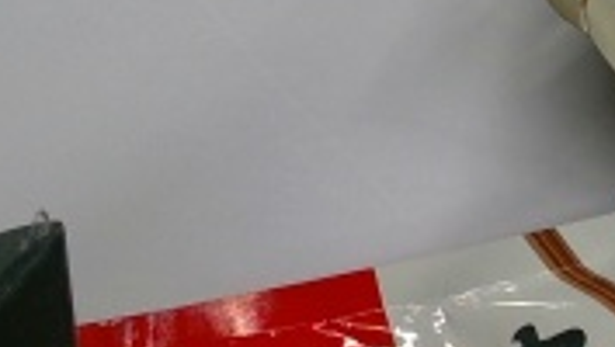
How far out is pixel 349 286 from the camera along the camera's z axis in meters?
0.164

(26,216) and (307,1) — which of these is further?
(307,1)

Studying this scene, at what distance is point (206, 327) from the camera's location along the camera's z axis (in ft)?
0.523

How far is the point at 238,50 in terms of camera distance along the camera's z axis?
22.6 centimetres

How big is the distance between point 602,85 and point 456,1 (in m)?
0.051

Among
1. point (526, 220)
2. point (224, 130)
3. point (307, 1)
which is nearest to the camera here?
point (526, 220)

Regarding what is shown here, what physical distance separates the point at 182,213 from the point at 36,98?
62 mm

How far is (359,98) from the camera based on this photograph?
0.211 metres

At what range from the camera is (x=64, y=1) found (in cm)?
24.3

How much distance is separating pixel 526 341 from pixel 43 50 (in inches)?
6.46

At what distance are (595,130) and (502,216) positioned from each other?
0.039 metres

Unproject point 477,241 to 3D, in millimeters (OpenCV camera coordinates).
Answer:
(41, 17, 181)

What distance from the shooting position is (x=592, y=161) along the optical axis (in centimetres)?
19.3

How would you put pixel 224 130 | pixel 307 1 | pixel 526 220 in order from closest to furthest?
1. pixel 526 220
2. pixel 224 130
3. pixel 307 1

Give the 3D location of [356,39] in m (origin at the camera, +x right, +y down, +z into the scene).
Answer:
(0.014, -0.039, 0.225)

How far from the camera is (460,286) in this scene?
0.536ft

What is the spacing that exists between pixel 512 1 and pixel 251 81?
0.273 ft

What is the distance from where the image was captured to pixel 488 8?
0.230 m

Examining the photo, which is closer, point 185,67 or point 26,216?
point 26,216

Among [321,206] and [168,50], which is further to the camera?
[168,50]

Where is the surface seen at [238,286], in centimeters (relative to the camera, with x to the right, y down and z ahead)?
(-1.6, 2.7, 17.8)

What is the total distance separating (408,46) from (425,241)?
6.7 cm

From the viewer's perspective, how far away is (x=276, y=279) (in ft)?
0.585
